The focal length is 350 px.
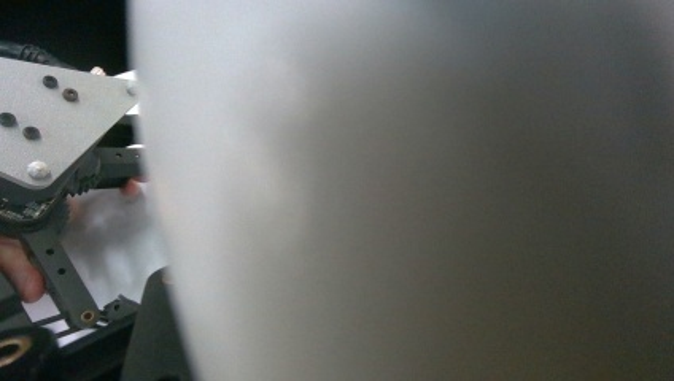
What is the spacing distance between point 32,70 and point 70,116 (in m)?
0.020

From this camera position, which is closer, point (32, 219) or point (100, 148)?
point (32, 219)

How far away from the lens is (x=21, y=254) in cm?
15.2

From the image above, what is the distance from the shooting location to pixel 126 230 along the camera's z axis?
236 mm

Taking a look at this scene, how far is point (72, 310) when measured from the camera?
0.153 m

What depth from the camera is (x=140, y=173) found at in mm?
210

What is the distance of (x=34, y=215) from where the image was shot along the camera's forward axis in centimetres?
15.1

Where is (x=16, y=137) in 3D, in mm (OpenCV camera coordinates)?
(-115, -19, 124)

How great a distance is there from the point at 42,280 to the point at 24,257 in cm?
1.3

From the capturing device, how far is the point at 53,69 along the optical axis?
13.7cm

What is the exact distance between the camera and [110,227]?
0.237 m

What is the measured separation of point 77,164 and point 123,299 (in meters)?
0.070

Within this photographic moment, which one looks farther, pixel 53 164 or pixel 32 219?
pixel 32 219

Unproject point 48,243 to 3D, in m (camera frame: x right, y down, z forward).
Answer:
(-0.132, 0.025, 0.157)

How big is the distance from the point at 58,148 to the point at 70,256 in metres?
0.131

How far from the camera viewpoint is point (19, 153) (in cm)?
12.4

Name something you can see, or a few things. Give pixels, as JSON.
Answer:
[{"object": "bottle", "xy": [437, 191]}]

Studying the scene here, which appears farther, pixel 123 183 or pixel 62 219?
pixel 123 183
